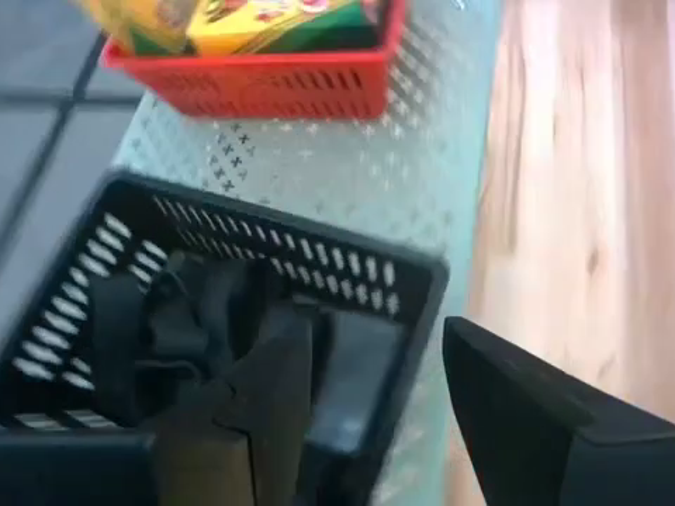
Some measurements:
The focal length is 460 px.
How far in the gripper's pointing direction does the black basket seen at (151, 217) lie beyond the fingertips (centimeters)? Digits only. 13.1
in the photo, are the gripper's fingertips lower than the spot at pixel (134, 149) yes
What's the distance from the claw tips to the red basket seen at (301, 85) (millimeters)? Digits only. 152
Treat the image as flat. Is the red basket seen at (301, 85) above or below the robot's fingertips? above
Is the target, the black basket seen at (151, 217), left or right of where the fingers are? left
